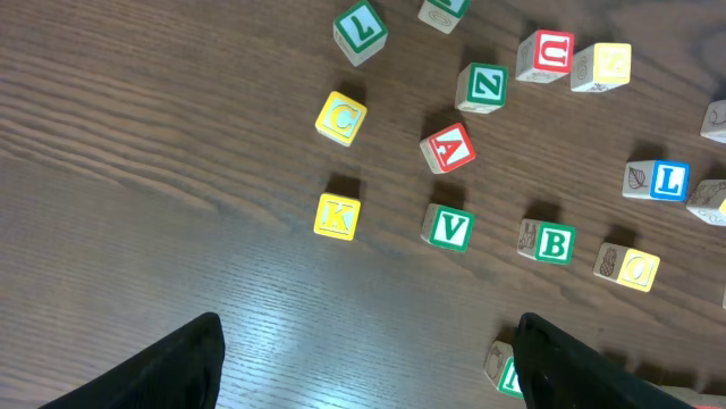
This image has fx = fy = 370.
Query: Is the measured width of the yellow cube seen at (338, 123) above 1.8 in?
Result: no
Query: Moving the yellow block seen at (338, 209) horizontally to reach the red-lettered cube seen at (447, 148): right or left?
Result: right
Query: Moving the small wooden cube seen at (482, 77) horizontally to reach the yellow cube seen at (338, 123): right or left?
Result: left
Query: Is the 2 in opening of the gripper wide enough for the yellow block seen at (338, 209)?
Result: yes
